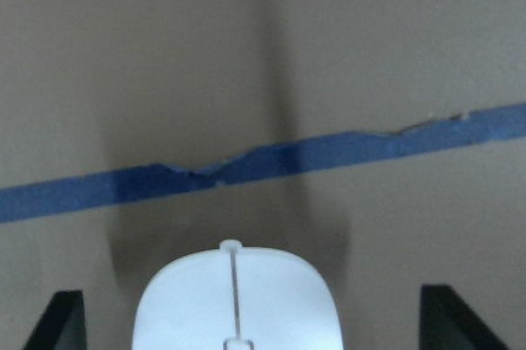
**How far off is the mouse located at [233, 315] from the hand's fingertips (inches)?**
Roughly 0.8 inches.

